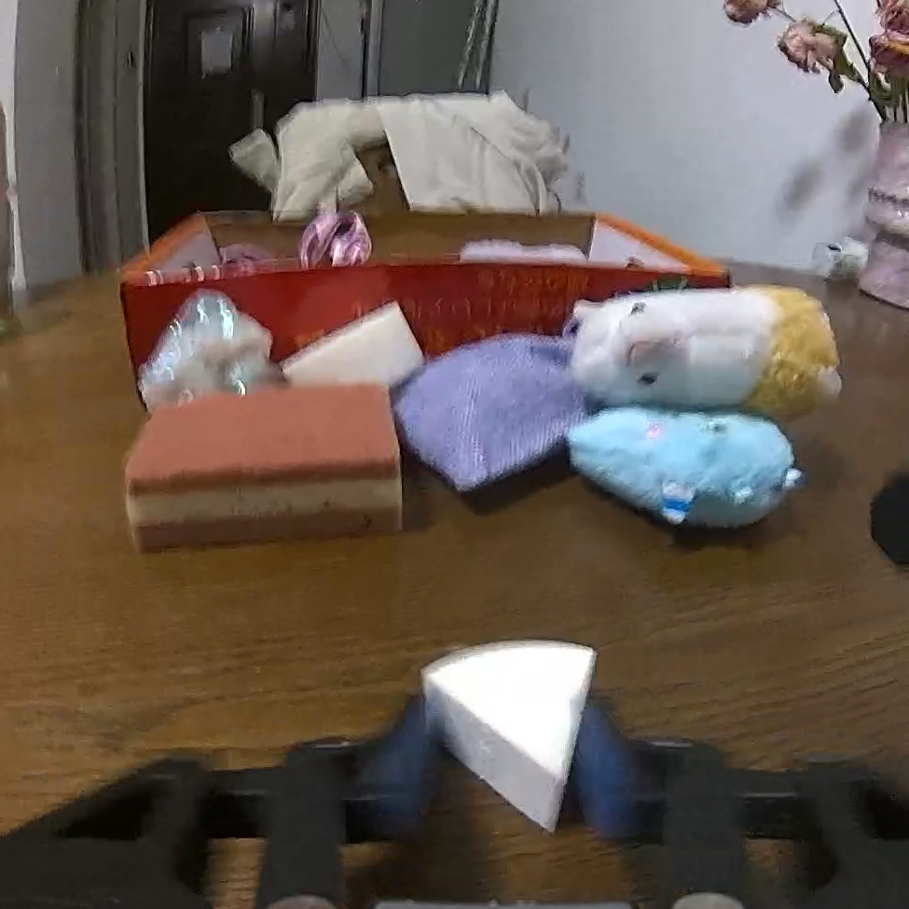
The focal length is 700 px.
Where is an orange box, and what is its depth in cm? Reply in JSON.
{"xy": [455, 303], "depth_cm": 33.5}
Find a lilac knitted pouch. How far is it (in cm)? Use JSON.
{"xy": [487, 412], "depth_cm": 27.8}
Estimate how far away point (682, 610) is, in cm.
22.3
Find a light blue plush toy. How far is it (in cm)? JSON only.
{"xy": [709, 471], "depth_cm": 23.9}
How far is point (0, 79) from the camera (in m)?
1.65
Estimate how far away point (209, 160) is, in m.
3.86
